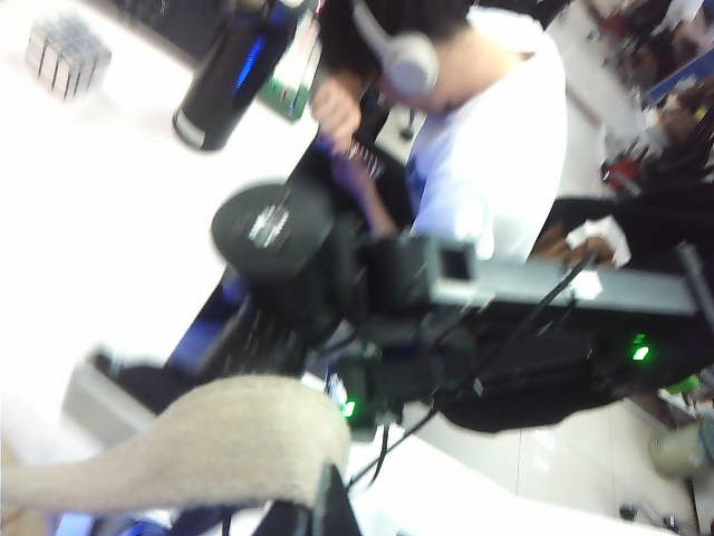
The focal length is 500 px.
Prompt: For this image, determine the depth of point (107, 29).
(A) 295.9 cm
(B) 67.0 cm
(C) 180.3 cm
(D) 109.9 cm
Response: (B)

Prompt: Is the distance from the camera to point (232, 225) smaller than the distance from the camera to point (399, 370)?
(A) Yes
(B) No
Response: (A)

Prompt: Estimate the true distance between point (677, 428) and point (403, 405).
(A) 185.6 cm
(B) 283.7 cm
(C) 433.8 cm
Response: (B)

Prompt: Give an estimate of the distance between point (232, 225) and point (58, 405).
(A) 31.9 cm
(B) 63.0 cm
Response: (A)

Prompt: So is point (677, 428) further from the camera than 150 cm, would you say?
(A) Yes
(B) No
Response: (A)

